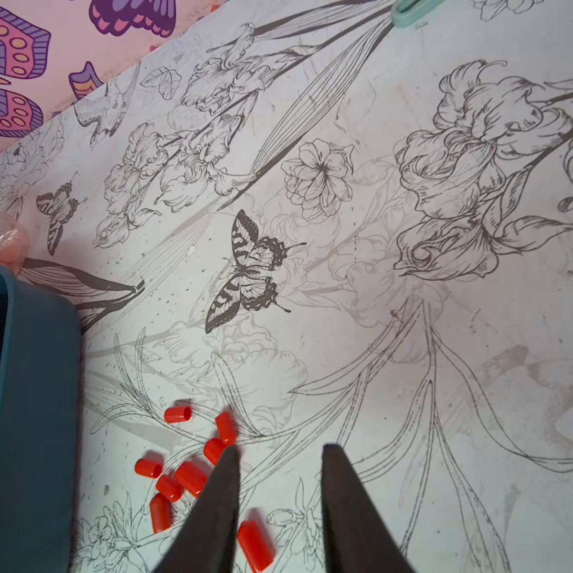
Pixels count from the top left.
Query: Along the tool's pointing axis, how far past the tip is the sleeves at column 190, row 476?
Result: 6.5 cm
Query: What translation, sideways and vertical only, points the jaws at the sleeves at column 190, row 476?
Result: 5.7 cm to the left, 10.3 cm down
